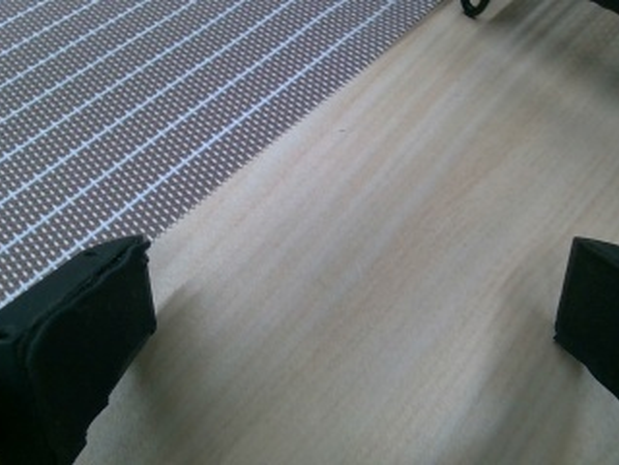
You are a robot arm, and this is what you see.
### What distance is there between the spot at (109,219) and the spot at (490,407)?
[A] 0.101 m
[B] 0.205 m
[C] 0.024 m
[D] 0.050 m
A

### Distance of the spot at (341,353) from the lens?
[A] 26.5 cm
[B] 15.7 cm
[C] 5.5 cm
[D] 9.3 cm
D

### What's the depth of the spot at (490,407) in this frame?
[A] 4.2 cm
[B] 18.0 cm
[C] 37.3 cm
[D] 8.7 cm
D

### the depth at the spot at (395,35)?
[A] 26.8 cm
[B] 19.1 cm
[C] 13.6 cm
C

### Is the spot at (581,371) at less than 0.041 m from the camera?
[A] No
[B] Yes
A

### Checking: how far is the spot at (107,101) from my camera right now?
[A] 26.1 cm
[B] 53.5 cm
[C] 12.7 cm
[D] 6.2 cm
C

